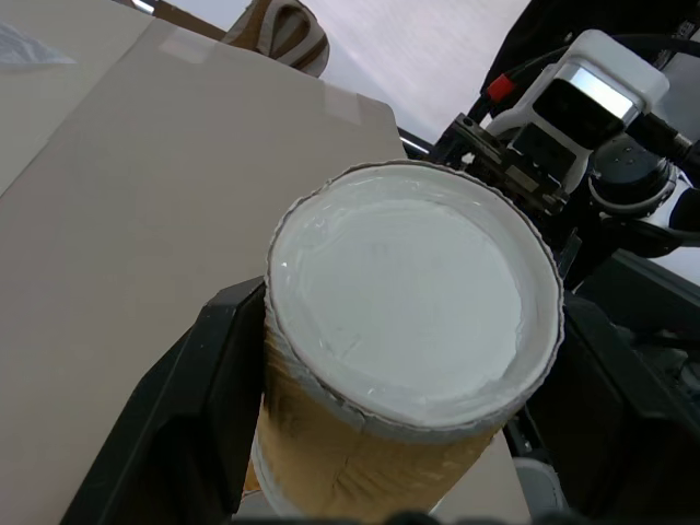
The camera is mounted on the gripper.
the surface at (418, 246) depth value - 8.3 cm
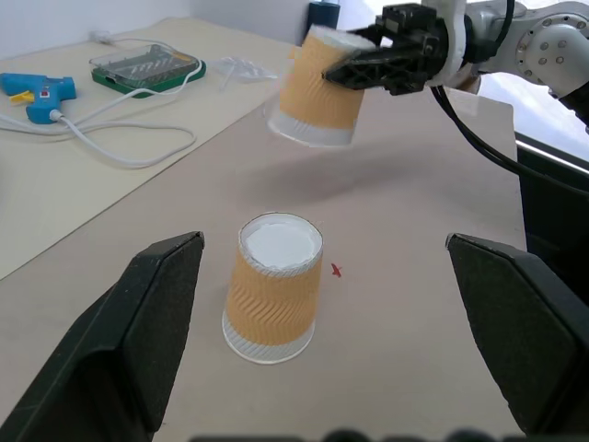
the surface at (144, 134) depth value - 46.8 cm
